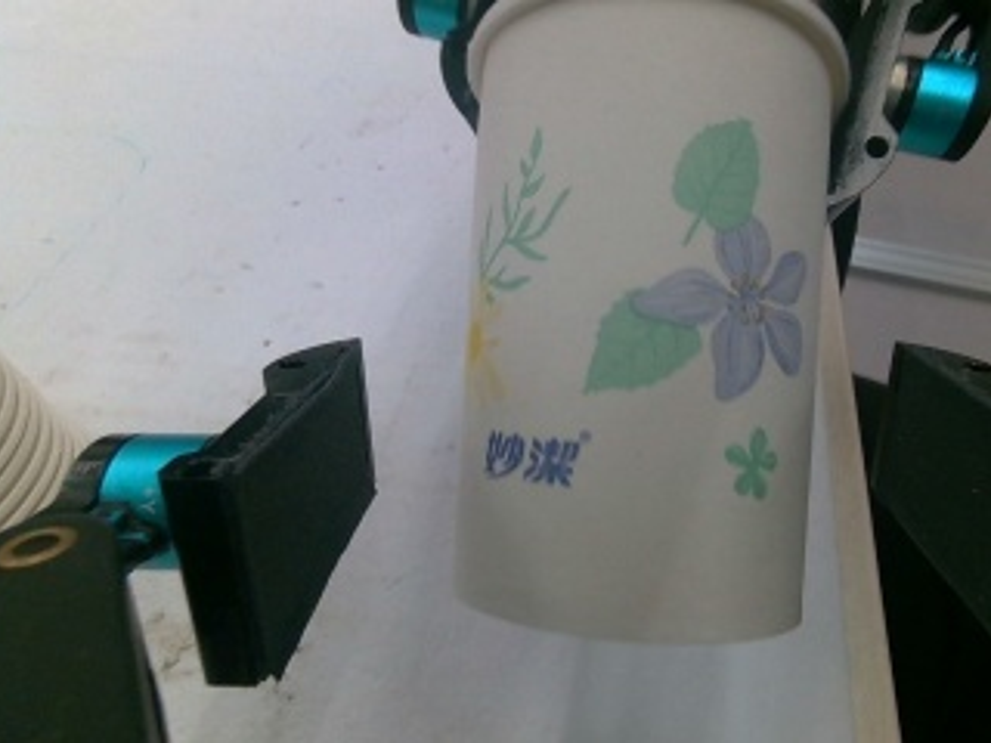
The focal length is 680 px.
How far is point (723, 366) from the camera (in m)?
0.081
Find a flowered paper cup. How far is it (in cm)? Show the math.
Location: (661, 100)
Edge pixels: (473, 316), (816, 323)
Apparent span = √((816 - 473)² + (323 - 316)²) = 343 px
Physical span ≈ 4.8 cm
Distance from the camera = focal length · physical span / apparent span = 680 · 4.8 / 343 = 9.5 cm
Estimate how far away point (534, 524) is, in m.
0.092
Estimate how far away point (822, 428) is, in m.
0.226
